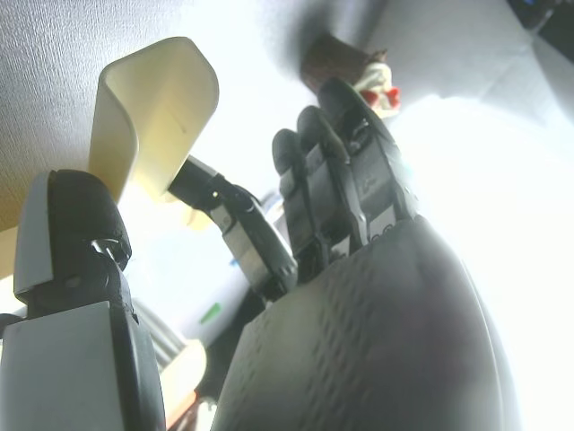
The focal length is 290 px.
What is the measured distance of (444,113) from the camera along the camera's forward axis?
0.950 feet

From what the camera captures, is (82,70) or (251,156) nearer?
(82,70)

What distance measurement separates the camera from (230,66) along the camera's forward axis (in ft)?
0.616

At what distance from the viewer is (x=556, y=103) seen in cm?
23.7

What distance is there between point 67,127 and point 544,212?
1.204 feet

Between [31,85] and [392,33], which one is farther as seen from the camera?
[392,33]

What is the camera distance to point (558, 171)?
255 mm

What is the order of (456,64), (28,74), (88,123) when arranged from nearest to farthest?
1. (28,74)
2. (88,123)
3. (456,64)

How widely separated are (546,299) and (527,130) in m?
0.189

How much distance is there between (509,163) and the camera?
277 millimetres

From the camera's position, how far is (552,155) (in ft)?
0.826

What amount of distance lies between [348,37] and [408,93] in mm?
82

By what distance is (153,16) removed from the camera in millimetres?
130

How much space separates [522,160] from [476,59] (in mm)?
99

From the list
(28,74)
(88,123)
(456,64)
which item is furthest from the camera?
(456,64)

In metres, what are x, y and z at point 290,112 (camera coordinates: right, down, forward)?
(-0.016, -0.113, 0.286)

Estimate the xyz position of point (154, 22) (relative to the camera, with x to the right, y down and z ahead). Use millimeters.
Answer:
(-69, -94, 132)

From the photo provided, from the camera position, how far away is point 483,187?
303 mm

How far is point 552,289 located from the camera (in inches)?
12.24

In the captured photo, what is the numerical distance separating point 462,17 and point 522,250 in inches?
9.14

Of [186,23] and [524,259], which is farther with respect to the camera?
[524,259]

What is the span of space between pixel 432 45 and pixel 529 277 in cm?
26.1

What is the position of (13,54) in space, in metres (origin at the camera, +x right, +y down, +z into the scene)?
(-0.103, -0.062, 0.100)
